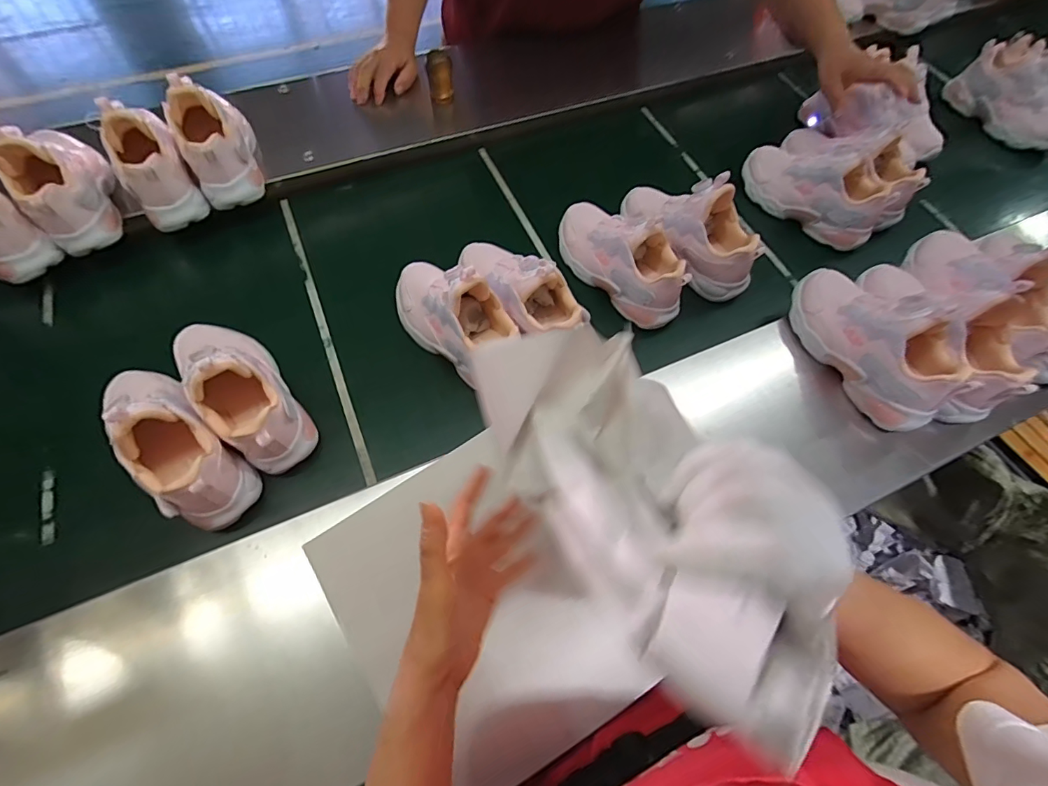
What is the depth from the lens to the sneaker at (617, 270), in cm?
62.5
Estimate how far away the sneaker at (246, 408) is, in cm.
50.2
